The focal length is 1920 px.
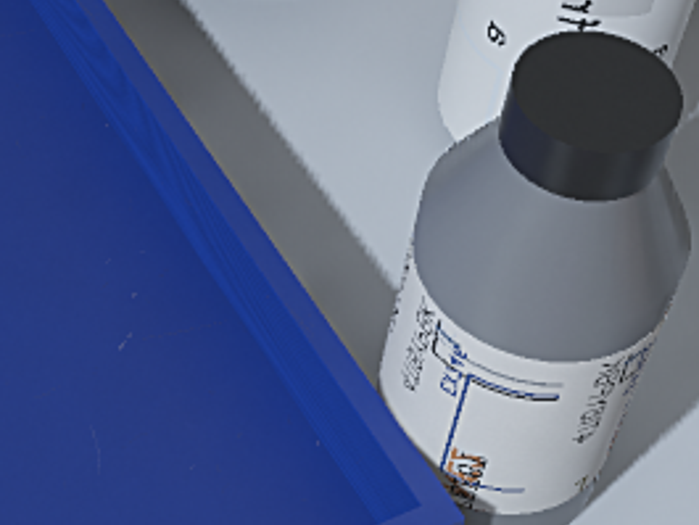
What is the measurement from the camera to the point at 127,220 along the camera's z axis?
0.464m

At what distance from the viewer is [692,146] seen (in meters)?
0.506

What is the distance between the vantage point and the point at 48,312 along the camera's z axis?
0.444 meters

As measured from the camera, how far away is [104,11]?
473 millimetres
